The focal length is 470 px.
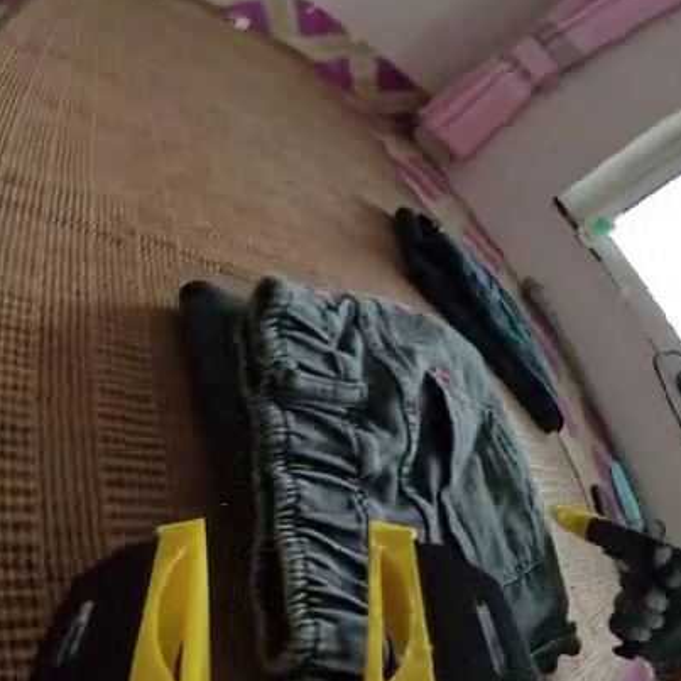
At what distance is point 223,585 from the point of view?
0.193m

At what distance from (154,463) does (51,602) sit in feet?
0.278

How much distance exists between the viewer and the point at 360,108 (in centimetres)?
161.2

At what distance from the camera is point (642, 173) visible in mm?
1535

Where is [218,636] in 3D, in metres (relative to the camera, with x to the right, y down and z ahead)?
(-0.053, 0.125, 0.173)

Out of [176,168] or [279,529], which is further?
[176,168]

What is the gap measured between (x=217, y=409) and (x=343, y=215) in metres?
0.461

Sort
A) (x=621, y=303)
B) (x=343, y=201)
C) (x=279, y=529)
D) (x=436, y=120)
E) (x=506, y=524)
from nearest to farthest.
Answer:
(x=279, y=529)
(x=506, y=524)
(x=343, y=201)
(x=621, y=303)
(x=436, y=120)

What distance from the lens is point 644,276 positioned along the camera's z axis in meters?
1.491

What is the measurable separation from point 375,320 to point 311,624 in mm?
228

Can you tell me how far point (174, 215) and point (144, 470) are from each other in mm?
230

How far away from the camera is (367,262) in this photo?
1.954 feet

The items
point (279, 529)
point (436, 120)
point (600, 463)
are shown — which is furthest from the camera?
point (436, 120)

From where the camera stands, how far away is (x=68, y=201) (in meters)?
0.289

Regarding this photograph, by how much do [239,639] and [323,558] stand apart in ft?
0.183

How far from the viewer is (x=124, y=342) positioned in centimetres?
24.7

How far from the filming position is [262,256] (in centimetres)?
41.9

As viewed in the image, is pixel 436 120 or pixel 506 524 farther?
pixel 436 120

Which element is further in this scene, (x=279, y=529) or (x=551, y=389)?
(x=551, y=389)

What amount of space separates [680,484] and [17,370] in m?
1.540

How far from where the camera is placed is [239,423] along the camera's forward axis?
245 millimetres

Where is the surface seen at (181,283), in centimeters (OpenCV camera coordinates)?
(-10.3, -4.2, 31.6)

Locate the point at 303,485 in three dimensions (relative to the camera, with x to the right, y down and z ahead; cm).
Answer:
(-1.6, 6.4, 20.5)
